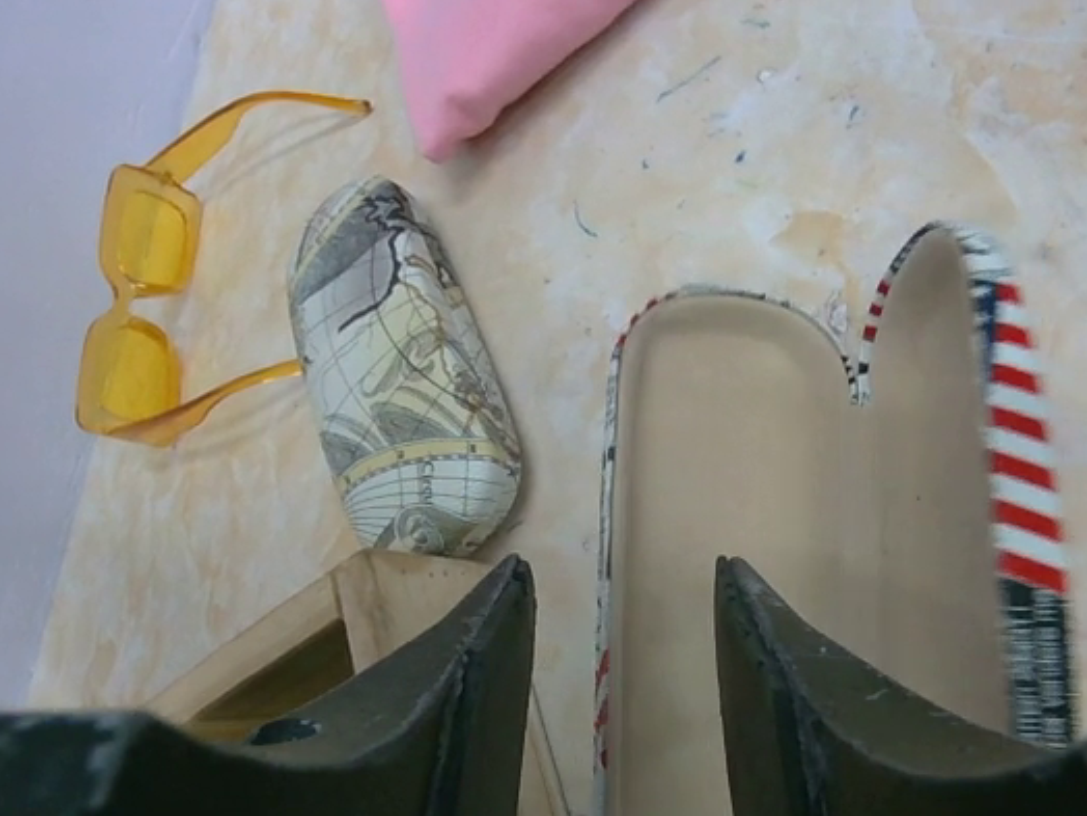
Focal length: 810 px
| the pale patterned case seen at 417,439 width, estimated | 6.0 cm |
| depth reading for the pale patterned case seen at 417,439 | 24.5 cm |
